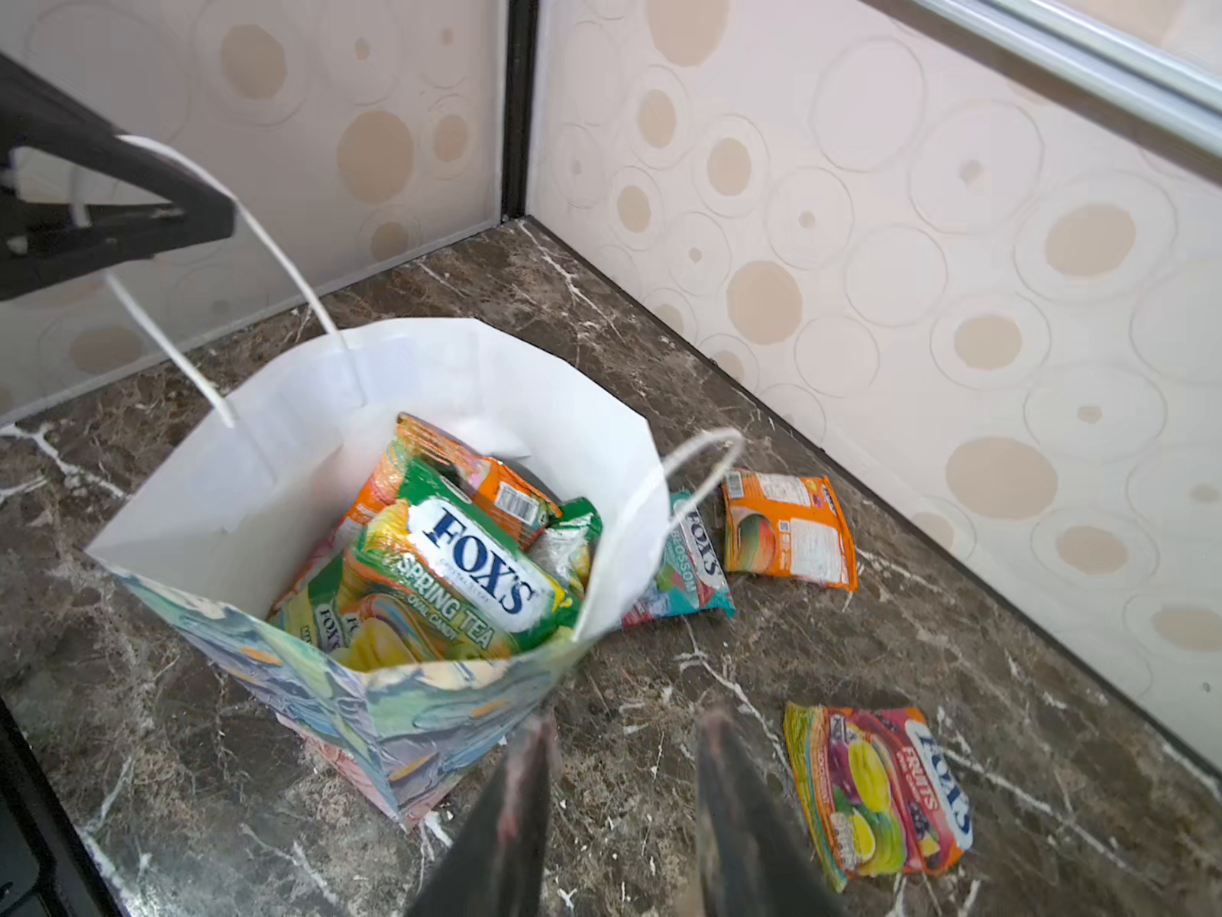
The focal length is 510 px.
Q: After rotating the image 360 degrees, is the fruit packet at (886, 804) on the right or left of the teal packet at (687, 587)?
A: Right
Q: Which horizontal direction in the camera image points from the teal packet at (687, 587) toward the green packet at (433, 590): right or left?
A: Left
Q: If the photo is trimmed a little at a time from the bottom, which of the teal packet at (687, 587) or the fruit packet at (886, 804) gets cut off first?
A: The fruit packet
Q: The fruit packet at (886, 804) sits toward which compass direction, west or east, if this photo was taken with the camera level and looking north?
A: East
Q: If the gripper traveled in a straight line from the camera to each object, which trip would be shorter, the green packet at (433, 590) or the teal packet at (687, 587)?
A: The green packet
